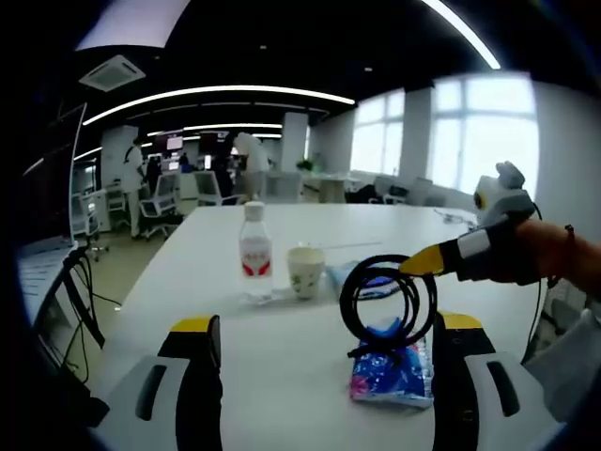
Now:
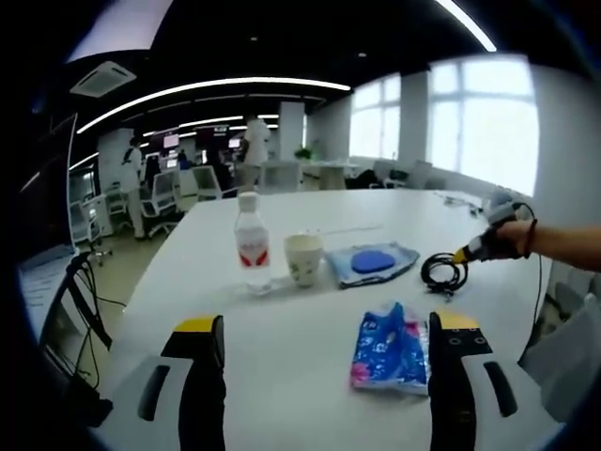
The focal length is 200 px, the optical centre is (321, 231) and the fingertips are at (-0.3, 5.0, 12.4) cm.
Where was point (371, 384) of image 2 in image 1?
[370, 397]
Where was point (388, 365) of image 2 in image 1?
[387, 378]
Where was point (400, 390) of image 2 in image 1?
[400, 402]
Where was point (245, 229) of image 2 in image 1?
[250, 239]
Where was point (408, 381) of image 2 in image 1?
[408, 394]
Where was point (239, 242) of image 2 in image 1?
[243, 252]
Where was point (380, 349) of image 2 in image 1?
[380, 363]
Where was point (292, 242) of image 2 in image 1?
[295, 254]
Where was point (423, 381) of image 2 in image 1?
[421, 394]
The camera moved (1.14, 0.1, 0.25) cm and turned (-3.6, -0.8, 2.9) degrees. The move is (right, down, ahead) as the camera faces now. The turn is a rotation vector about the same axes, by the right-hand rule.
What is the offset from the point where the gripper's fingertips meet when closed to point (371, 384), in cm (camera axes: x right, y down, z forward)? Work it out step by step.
In image 1: (370, 397)
Lens distortion: too large to triangulate
Depth ≈ 17.0 cm
Right of the camera ≈ 5.6 cm
Down from the camera ≈ 17.1 cm
Offset = (right, down, depth) − fingertips = (5.6, 17.1, 17.0) − (-0.3, 5.0, 12.4) = (5.9, 12.1, 4.6) cm
Is that point where the fingertips would close? no
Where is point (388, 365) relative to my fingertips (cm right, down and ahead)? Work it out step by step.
In image 1: (387, 378)
Lens distortion: too large to triangulate
Depth ≈ 19.3 cm
Right of the camera ≈ 8.1 cm
Down from the camera ≈ 16.1 cm
Offset = (right, down, depth) − fingertips = (8.1, 16.1, 19.3) − (-0.3, 5.0, 12.4) = (8.4, 11.1, 6.9) cm
Is that point where the fingertips would close? no
